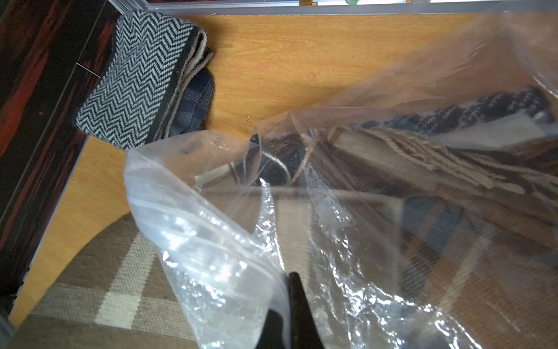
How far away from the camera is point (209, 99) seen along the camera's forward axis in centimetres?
35.6

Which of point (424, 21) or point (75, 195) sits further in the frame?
point (75, 195)

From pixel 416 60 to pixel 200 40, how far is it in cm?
34.3

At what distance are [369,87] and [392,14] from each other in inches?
4.83

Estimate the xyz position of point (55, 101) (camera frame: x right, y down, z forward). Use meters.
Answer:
(-0.519, -0.155, 0.449)

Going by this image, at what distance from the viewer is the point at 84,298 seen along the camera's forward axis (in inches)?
5.44

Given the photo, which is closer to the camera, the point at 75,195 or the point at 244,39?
the point at 244,39

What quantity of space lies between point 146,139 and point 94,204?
0.748 feet

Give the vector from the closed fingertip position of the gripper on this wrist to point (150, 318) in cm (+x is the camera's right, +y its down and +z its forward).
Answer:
(-8.6, 3.8, 3.2)

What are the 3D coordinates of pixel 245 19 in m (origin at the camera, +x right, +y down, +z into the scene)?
(-0.070, -0.283, 0.386)

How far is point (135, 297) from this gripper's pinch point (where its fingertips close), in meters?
0.113

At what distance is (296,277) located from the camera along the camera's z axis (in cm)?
8.7

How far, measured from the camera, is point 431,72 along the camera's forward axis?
0.267 m

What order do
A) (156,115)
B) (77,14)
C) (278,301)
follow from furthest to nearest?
1. (77,14)
2. (156,115)
3. (278,301)

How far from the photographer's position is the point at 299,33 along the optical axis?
1.127 ft

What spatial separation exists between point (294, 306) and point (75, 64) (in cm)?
69.0

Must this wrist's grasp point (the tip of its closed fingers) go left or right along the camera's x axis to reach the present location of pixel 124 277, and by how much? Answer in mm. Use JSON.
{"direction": "left", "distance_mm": 113}

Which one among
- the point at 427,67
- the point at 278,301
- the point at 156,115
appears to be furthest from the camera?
the point at 156,115

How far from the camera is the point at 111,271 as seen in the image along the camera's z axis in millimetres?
142

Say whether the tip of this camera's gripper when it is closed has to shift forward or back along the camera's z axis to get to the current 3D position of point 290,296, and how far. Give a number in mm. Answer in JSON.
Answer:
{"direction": "back", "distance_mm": 18}

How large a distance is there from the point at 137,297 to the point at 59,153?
574 mm

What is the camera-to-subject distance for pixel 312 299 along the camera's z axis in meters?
0.147

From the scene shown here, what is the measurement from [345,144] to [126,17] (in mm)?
467

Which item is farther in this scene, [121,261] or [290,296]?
[121,261]

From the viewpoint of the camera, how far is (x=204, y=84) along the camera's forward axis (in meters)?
0.357

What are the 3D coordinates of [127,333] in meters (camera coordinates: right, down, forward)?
(-0.103, 0.100, 0.131)

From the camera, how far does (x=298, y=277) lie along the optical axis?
3.43 inches
